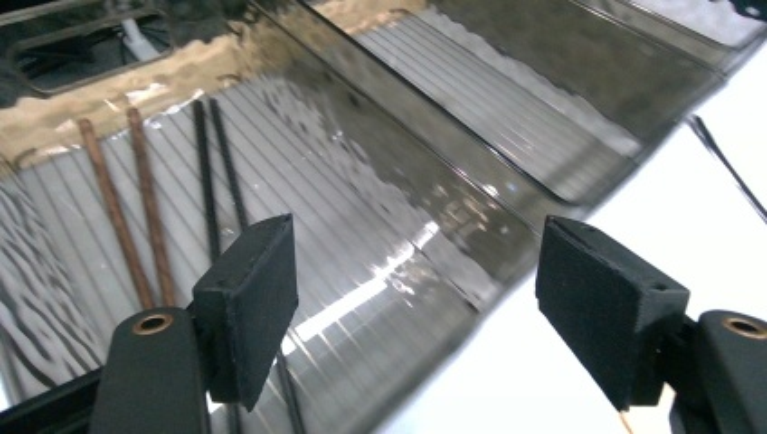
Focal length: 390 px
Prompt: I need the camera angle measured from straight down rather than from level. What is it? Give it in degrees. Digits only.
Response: 34

